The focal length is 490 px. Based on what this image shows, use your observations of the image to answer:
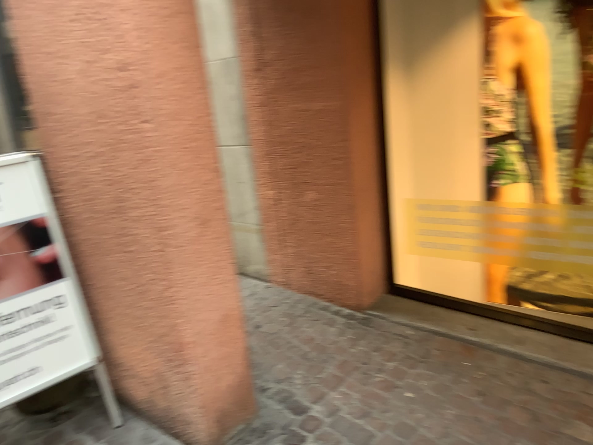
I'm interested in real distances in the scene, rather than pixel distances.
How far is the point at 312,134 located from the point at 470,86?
1105 mm

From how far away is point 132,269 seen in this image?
1727 mm

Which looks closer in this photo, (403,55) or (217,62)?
(217,62)

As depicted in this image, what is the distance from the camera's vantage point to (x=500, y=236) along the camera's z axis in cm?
241

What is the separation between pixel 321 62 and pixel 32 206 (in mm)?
1485

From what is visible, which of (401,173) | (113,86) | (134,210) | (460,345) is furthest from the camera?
(401,173)

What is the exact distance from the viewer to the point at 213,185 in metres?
2.95

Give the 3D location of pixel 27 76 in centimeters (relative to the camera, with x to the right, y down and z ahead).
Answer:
(-95, -53, 177)

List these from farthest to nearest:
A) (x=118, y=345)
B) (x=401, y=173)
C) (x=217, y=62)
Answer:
(x=401, y=173)
(x=217, y=62)
(x=118, y=345)

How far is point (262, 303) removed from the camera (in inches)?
114

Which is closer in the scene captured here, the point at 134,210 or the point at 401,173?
the point at 134,210

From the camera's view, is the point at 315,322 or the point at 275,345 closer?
the point at 275,345

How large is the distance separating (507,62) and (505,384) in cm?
178

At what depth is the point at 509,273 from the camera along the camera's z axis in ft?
10.2

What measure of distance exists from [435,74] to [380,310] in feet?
5.02

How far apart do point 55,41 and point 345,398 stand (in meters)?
1.74

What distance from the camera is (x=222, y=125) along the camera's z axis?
2.96 metres

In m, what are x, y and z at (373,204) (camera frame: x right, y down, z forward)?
(0.54, -0.12, 3.26)

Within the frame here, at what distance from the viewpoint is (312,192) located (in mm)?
2666

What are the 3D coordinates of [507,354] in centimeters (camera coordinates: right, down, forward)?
(101, 61, 229)

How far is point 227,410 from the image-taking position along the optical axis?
6.43 feet

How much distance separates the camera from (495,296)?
310 centimetres

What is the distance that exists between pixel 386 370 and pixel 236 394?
711mm
